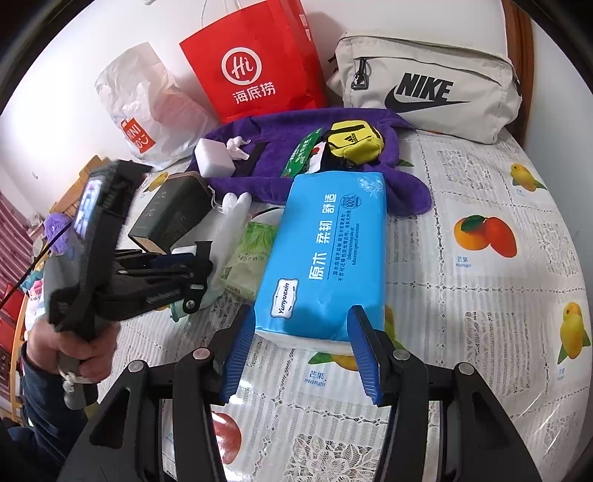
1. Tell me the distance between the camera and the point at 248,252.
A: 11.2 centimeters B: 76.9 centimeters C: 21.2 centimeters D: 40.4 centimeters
C
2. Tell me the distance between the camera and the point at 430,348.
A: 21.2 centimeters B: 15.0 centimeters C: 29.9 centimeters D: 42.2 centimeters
B
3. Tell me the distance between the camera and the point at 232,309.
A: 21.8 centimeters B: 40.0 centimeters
A
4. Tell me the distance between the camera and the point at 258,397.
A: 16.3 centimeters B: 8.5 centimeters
A
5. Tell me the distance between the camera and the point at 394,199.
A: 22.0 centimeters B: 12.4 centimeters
A
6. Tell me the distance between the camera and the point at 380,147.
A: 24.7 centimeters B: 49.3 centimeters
A
